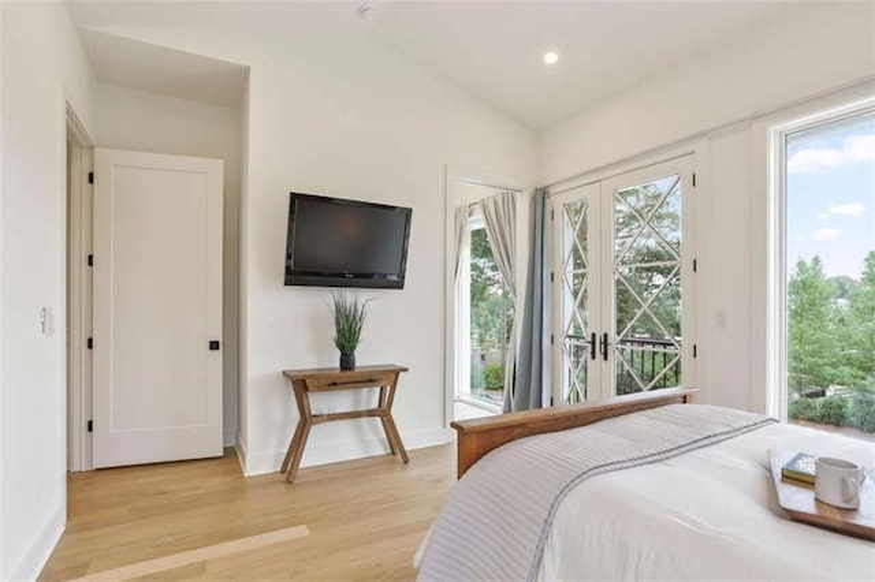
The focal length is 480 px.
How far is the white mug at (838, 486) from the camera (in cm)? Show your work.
Edge pixels: (838, 458), (838, 508)
Physical size ≈ 13.1 cm
Size in the image = 508 − 458 = 50 px
Depth = focal length × physical size / size in the image = 480 × 13.1 / 50 = 125.8 cm
